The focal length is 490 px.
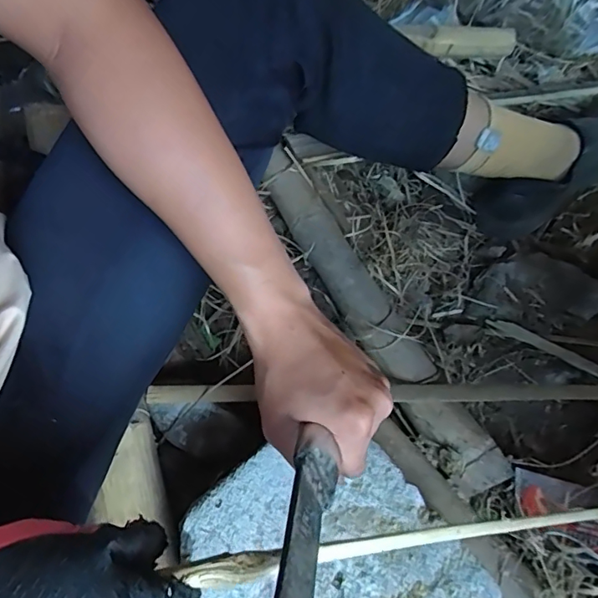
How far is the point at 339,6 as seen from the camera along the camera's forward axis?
0.43 metres

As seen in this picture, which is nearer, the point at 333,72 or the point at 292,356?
the point at 292,356

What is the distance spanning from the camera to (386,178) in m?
0.67

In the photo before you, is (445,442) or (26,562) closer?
(26,562)

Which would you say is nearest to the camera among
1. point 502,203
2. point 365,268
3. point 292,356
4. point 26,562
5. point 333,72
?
point 26,562

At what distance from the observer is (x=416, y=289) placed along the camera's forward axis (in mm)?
616

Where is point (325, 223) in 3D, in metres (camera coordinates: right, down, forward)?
(0.029, -0.092, 0.595)

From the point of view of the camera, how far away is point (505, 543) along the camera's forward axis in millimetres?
454

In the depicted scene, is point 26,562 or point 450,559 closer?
point 26,562

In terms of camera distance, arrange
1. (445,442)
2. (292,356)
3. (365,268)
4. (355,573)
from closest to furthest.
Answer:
(292,356), (355,573), (445,442), (365,268)

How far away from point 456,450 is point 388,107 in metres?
0.34

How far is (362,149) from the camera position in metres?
0.57

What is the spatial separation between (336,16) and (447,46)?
37.0 cm

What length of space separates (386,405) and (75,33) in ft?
0.96

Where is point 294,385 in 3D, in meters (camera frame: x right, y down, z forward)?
(-0.004, 0.054, 0.318)

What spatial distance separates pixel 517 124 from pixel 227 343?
43.2cm

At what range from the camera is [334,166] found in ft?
2.13

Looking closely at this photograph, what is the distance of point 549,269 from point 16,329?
59.0 cm

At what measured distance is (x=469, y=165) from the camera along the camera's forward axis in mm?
594

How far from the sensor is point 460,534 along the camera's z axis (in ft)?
1.04

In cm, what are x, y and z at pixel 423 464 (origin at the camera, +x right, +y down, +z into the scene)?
(11.4, 15.5, 49.3)

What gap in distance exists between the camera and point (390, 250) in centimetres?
61.4

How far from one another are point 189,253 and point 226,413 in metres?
0.23
